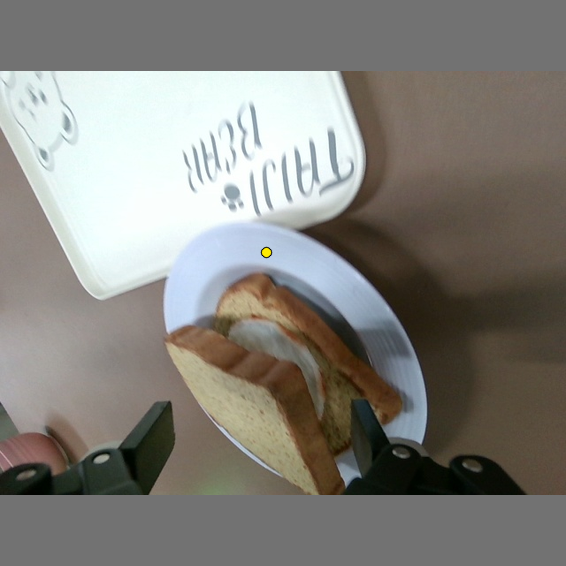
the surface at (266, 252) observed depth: 21.6cm
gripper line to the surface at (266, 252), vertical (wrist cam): up 7.3cm
